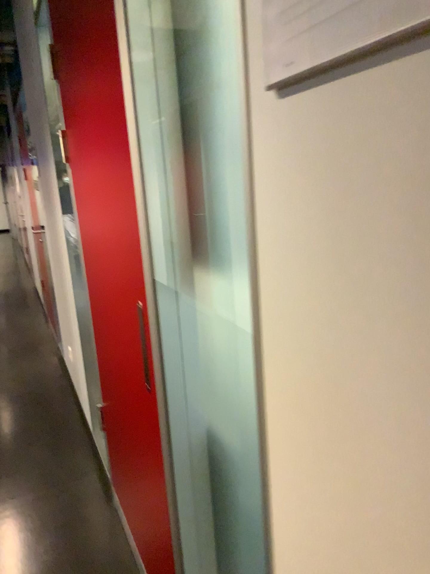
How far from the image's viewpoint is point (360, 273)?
0.40 metres

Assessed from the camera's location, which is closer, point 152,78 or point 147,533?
point 152,78

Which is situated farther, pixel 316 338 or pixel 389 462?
pixel 316 338

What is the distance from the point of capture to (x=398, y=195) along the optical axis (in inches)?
13.7

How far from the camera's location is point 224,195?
2.95ft

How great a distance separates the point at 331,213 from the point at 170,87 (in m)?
0.63

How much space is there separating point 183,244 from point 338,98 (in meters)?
0.62

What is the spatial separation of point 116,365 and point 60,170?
4.18ft

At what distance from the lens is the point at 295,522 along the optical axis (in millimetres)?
557

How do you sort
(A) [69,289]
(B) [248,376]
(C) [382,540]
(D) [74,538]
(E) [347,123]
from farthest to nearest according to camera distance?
(A) [69,289]
(D) [74,538]
(B) [248,376]
(C) [382,540]
(E) [347,123]

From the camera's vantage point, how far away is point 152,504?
1.34 m

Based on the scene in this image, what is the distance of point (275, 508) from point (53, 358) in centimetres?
377

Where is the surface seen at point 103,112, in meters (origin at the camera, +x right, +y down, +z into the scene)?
(-0.28, -0.43, 1.20)

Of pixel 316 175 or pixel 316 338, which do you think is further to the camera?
pixel 316 338

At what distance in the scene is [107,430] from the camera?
182 centimetres

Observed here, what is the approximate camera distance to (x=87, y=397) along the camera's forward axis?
8.46 feet

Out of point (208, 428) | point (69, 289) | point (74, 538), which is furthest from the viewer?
point (69, 289)

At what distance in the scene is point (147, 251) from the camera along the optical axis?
1.02 m

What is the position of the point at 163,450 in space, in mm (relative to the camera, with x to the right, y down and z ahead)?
(-122, 411, 1150)

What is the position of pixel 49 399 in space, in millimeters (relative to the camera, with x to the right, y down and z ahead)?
(-1151, 826, 3322)

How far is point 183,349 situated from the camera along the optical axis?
1.03 metres

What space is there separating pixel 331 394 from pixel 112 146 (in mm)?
888

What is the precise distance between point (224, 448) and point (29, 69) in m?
2.00
